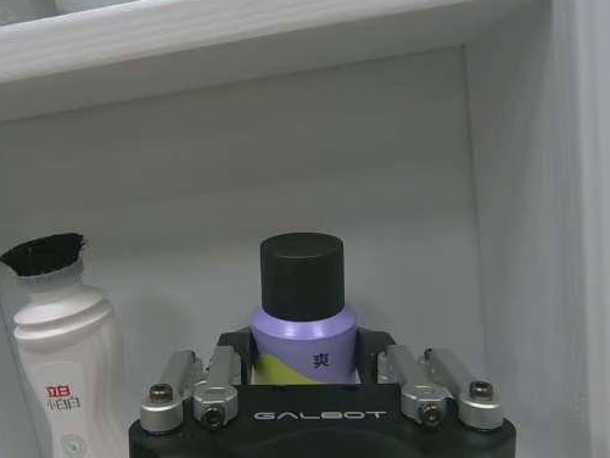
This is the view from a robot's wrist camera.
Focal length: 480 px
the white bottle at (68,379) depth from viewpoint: 19 cm.
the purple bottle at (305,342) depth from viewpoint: 19 cm.
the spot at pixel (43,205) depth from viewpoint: 25 cm.
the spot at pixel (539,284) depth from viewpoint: 18 cm.
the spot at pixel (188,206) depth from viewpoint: 25 cm.
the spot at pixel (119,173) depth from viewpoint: 25 cm.
